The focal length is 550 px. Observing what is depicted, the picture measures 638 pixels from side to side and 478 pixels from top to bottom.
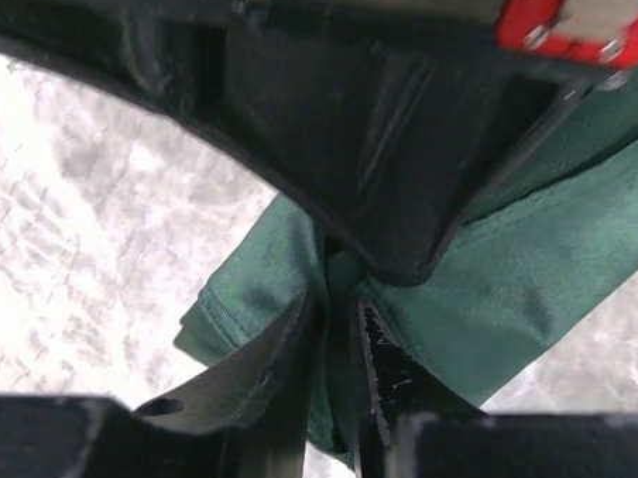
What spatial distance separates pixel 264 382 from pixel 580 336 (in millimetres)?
127

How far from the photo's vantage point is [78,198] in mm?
182

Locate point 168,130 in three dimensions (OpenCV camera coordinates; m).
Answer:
(-0.047, -0.034, 0.177)

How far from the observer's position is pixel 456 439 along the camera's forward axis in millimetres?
32

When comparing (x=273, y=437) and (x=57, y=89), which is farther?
(x=57, y=89)

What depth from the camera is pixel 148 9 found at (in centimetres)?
6.8

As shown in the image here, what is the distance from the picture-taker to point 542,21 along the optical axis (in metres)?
0.060

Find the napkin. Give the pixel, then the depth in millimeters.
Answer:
[539,254], 164 millimeters

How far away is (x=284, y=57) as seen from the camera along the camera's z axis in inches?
3.59

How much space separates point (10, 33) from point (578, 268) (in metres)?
0.154

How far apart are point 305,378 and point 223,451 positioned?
0.071 metres

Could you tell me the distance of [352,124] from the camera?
102 mm

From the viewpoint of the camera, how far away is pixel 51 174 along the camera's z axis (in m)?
0.182

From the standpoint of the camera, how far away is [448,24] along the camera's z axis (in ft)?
0.201

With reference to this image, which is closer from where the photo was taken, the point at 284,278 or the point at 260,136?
the point at 260,136

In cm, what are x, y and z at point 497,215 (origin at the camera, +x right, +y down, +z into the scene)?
(5.3, -0.7, 16.1)

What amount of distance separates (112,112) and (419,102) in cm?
11.7

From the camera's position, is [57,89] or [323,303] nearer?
[323,303]
